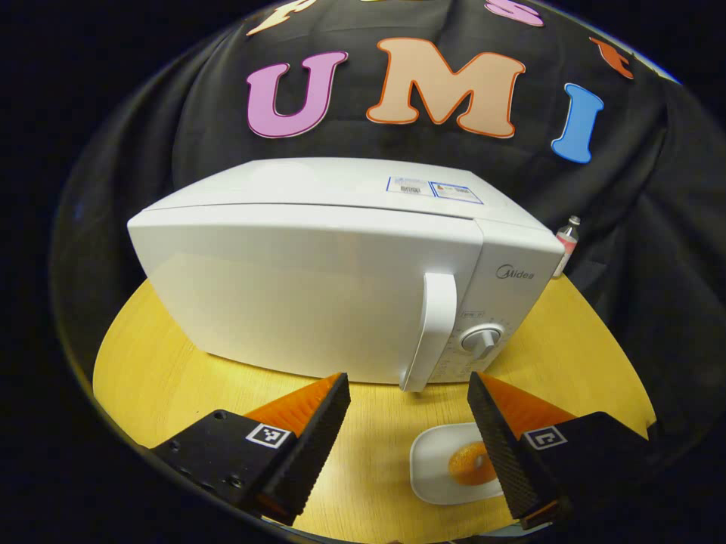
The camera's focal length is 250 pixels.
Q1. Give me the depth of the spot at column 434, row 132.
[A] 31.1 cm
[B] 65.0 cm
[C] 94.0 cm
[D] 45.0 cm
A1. D

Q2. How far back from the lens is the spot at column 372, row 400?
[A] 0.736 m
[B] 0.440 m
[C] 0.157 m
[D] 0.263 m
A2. D

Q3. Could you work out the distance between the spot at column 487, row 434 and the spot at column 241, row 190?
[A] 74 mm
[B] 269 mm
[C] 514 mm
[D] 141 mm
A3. B

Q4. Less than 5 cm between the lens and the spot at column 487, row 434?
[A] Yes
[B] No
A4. B

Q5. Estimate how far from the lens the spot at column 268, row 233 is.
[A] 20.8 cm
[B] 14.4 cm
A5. B

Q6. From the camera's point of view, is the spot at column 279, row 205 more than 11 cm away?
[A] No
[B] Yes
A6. B

